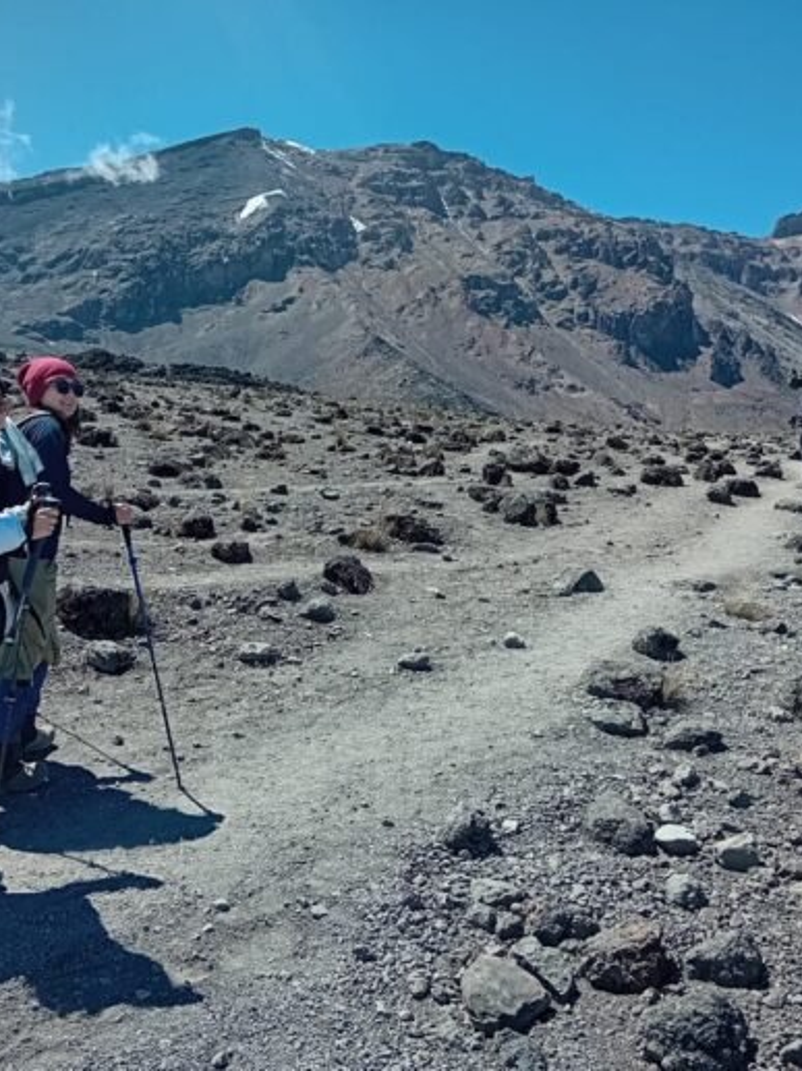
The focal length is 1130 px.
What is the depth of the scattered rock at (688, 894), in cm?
635.2
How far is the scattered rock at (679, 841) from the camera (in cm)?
684.4
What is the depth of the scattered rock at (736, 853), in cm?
675.6
